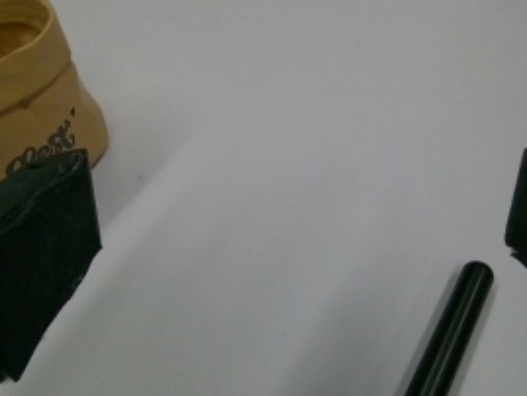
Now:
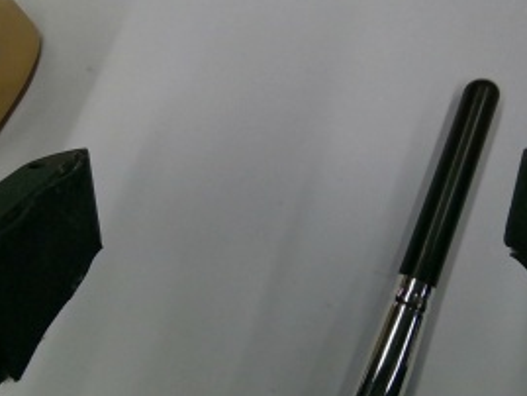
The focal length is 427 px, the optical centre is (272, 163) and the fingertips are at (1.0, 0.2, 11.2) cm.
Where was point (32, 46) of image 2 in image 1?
[100, 146]
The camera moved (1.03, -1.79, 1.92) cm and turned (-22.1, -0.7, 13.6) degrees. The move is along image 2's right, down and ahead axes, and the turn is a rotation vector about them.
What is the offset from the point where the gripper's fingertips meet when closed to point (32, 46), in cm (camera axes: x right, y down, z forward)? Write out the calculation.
Same point in image 1: (100, 146)
Lens distortion: small
Without the rotation = (100, 146) rotated by (22.1, 0.7, -13.6) degrees = (74, 18)
Parallax in x = 74 - 32 = 42 px
Pixels from centre = 74 - 272 = -198 px
Depth = (focal length · move right - pixels from centre · move ahead) / parallax = (427 · 1.03 - (-198) · 1.92) / 42 = (439.81 - (-380.16)) / 42 = 819.97 / 42 = 19.5 cm
Right of the camera ≈ -11.1 cm
Down from the camera ≈ -5.4 cm
Offset = (right, down, depth) - fingertips = (-11.1, -5.4, 19.5) - (1.0, 0.2, 11.2) = (-12.1, -5.6, 8.3) cm
Between the fingers? no
